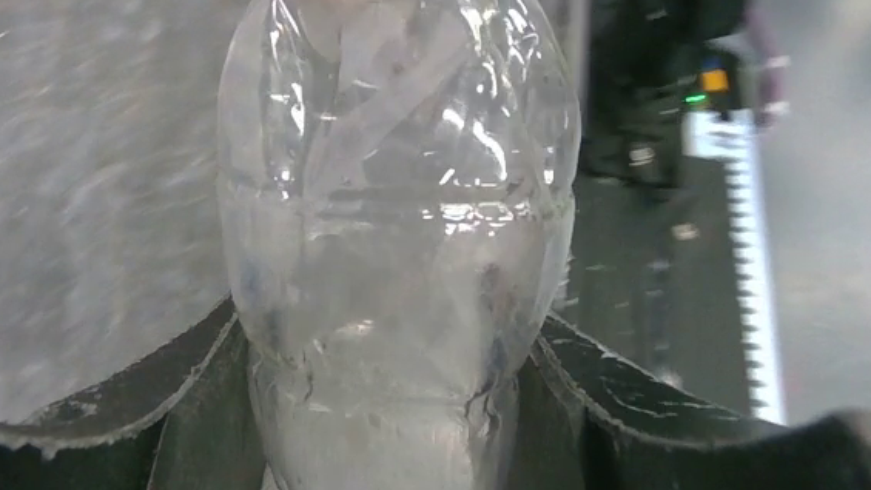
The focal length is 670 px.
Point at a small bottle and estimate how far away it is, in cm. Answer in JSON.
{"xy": [400, 181], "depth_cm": 8.4}
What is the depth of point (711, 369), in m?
0.366
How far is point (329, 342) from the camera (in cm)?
8.7
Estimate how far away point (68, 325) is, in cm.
34.3
